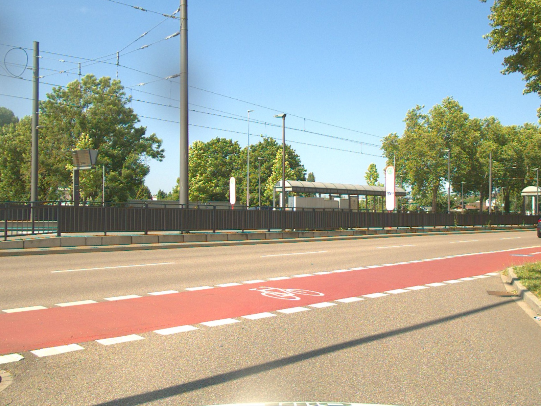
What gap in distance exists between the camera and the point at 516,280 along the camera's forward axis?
35.3ft

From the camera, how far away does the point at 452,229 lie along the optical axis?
33408 millimetres

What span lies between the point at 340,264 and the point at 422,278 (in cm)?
283

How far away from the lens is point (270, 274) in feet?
39.4

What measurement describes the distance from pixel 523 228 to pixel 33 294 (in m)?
41.4

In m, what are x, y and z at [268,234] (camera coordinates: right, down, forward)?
(-0.05, 1.18, 21.26)

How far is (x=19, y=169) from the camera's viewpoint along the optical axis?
6754 centimetres

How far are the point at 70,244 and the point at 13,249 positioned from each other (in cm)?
157

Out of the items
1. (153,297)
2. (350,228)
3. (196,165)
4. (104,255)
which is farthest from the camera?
(196,165)

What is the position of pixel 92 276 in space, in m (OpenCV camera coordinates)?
(-3.59, 1.41, 11.08)

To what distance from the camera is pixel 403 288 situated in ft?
34.2

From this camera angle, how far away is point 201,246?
59.7ft

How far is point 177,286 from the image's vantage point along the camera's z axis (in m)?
10.00

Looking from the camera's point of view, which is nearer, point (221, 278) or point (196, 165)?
point (221, 278)

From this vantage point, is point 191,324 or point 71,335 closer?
point 71,335

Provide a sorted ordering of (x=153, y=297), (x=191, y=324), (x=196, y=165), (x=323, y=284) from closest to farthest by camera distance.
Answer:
(x=191, y=324) < (x=153, y=297) < (x=323, y=284) < (x=196, y=165)

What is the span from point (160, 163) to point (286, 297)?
60.8 meters

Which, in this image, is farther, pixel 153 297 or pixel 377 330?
pixel 153 297

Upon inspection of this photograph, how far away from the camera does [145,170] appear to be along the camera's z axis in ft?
213

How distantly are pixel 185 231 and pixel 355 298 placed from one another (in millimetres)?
10206

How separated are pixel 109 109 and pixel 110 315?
57.1 metres

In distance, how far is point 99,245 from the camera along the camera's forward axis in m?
16.0

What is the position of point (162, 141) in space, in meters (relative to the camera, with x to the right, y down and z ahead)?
(-13.46, -7.26, 67.92)
